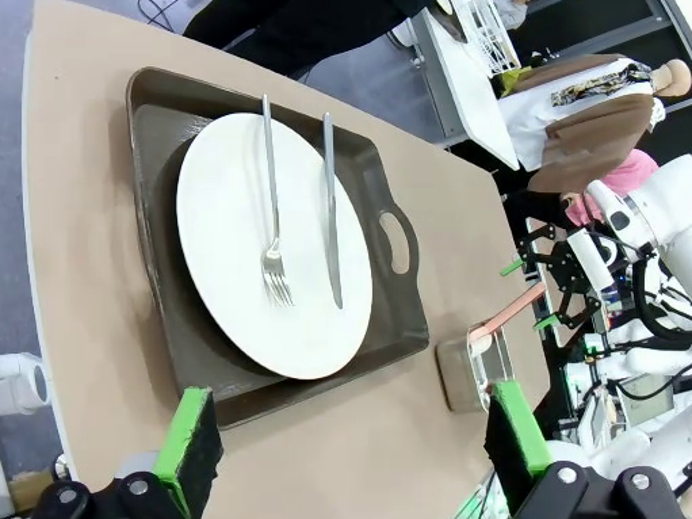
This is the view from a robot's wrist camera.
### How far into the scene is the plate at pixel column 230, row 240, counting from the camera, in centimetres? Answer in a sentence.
The plate at pixel column 230, row 240 is at a depth of 40.1 centimetres.

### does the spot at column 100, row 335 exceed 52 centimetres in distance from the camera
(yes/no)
no

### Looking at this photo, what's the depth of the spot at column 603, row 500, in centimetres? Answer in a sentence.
The z-distance from the camera to the spot at column 603, row 500 is 9.0 centimetres.

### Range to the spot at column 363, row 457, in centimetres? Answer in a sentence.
In this image, the depth of the spot at column 363, row 457 is roughly 48.5 centimetres.

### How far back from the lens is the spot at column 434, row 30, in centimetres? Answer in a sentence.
The range from the camera to the spot at column 434, row 30 is 136.2 centimetres.

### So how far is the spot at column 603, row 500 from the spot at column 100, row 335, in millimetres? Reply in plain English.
Straight-line distance, the spot at column 603, row 500 to the spot at column 100, row 335: 302 millimetres.

